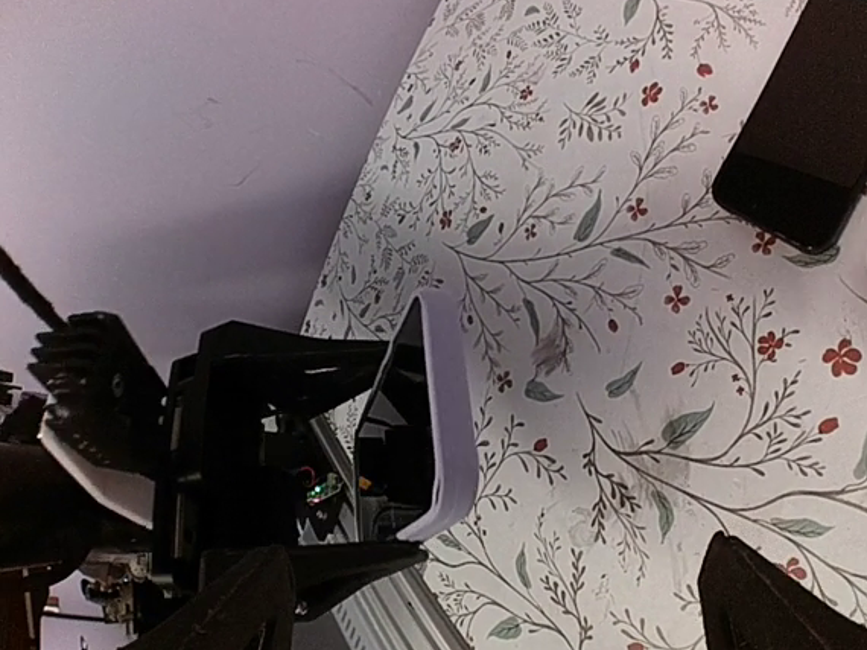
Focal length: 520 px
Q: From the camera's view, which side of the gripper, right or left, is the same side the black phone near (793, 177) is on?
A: right
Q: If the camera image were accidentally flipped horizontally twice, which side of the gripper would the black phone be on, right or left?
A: right
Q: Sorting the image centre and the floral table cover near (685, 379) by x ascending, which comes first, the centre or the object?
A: the centre
